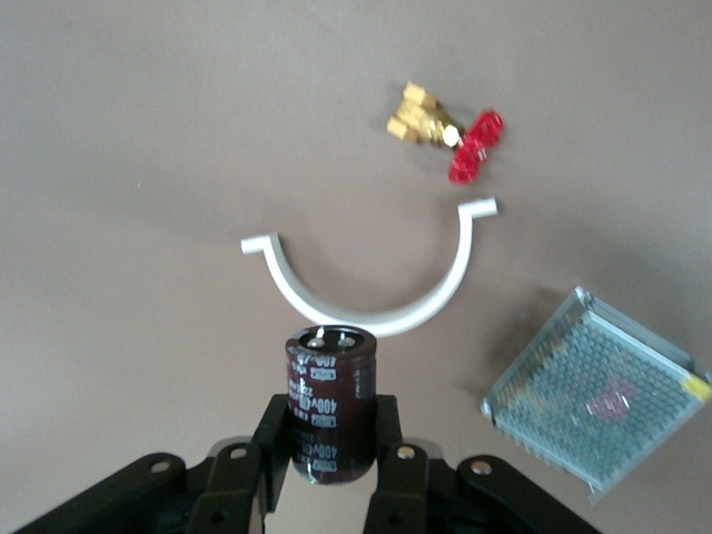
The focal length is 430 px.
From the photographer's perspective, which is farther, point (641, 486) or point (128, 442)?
point (128, 442)

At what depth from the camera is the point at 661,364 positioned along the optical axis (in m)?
0.291

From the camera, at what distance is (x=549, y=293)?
0.329 metres

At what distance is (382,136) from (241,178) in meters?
0.120

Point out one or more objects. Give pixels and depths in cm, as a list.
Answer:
- dark brown cylindrical capacitor [332, 399]: 13.4 cm

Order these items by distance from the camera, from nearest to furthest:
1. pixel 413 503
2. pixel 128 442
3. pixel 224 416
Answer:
pixel 413 503 < pixel 224 416 < pixel 128 442

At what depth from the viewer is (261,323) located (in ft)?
1.277

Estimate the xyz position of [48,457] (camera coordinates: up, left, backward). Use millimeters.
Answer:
(-218, 364, -500)

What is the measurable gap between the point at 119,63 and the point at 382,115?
0.723 feet

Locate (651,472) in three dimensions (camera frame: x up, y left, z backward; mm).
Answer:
(-166, -242, -355)

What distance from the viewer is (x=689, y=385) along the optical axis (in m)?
0.290

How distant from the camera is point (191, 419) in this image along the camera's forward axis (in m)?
0.439

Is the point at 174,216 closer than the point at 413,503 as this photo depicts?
No

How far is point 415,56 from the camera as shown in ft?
0.990

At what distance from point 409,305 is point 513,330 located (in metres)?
0.085

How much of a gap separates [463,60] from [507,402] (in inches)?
9.93

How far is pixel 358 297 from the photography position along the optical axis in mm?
363

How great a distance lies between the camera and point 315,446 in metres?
0.138
